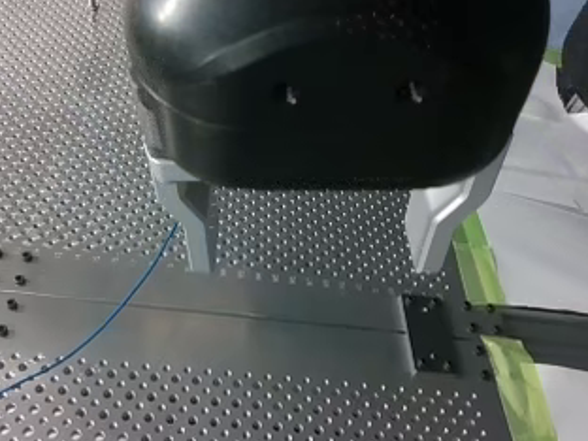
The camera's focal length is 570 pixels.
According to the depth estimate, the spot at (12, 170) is 26.4 inches from the camera.
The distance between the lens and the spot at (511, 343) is 26.0 inches.
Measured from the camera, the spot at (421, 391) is 23.4 inches away.
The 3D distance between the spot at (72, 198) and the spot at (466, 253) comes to 19.4 inches.
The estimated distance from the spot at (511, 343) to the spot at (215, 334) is 13.3 inches.
